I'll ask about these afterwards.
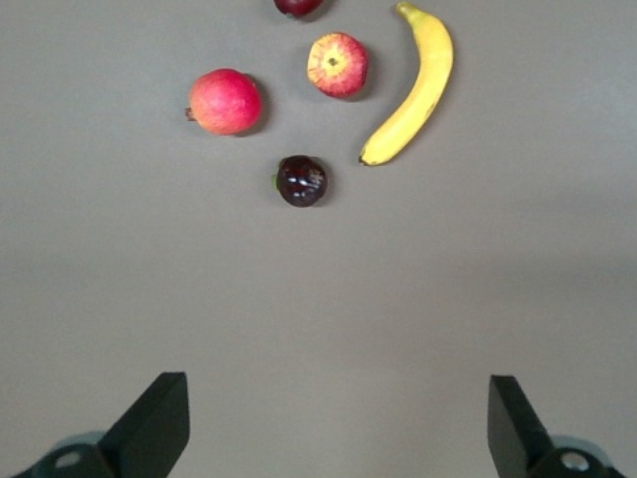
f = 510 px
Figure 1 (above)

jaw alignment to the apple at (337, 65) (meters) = 0.03 left and 0.18 up
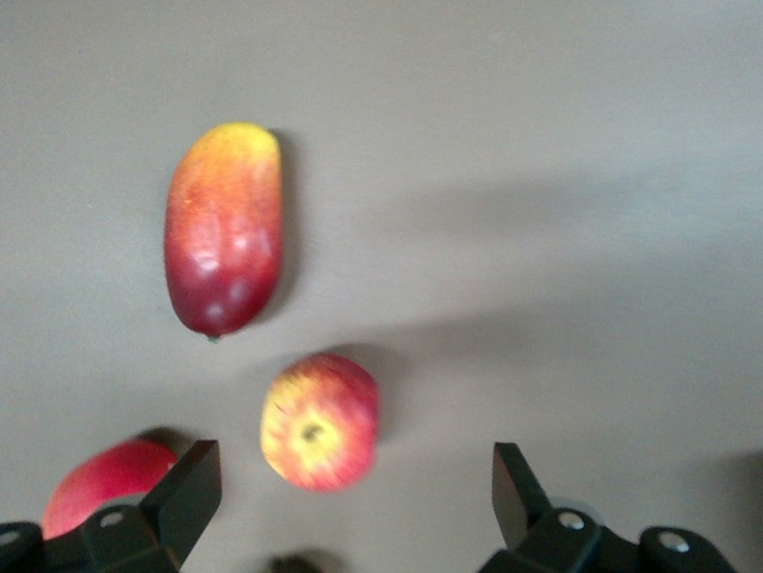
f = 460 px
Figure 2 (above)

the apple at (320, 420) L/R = left
